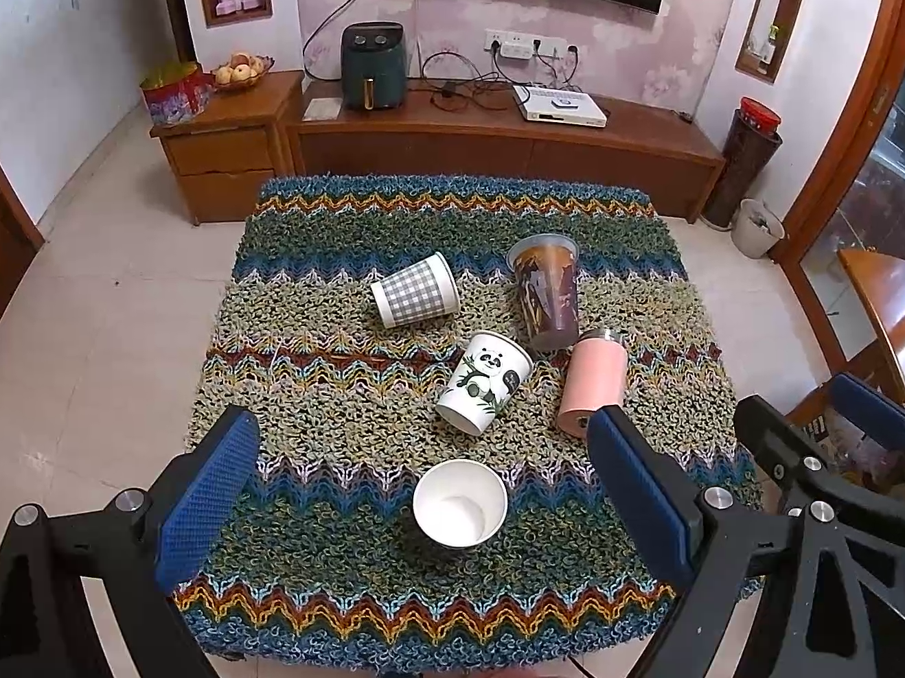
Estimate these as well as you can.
1. Ignoring how they appear in the image, which is bigger: the green air fryer or the checked cup at x=416, y=291?
the green air fryer
2. For the zigzag knitted cloth at x=349, y=576 to reach the location of the checked cup at x=416, y=291, what distances along the camera's left/right, up/down and forward/back are needed? I need it in m.
0.060 meters to the right, 0.259 meters up, 0.129 meters forward
3. Horizontal direction for moving the pink tumbler to the checked cup at x=416, y=291? (left/right)
left
4. Work out the camera-relative left/right, up/down and forward/back move that takes the wooden TV cabinet at x=487, y=143 to the spot where the zigzag knitted cloth at x=349, y=576 is. I need it in m.
0.300 meters to the left, 0.779 meters down, 1.085 meters back
5. From the camera's view, to reach the tall brown printed cup at x=546, y=291, which way must the zigzag knitted cloth at x=349, y=576 travel horizontally?
right
6. Horizontal direction for moving the green air fryer to the tall brown printed cup at x=546, y=291? (left/right)
right
7. The zigzag knitted cloth at x=349, y=576 is fixed in place; which horizontal direction should the panda cup at x=485, y=383 be shifted to reach it?
left
8. Is the tall brown printed cup at x=546, y=291 narrow enough to fit in a gripper that opens to 0.2 meters?
yes
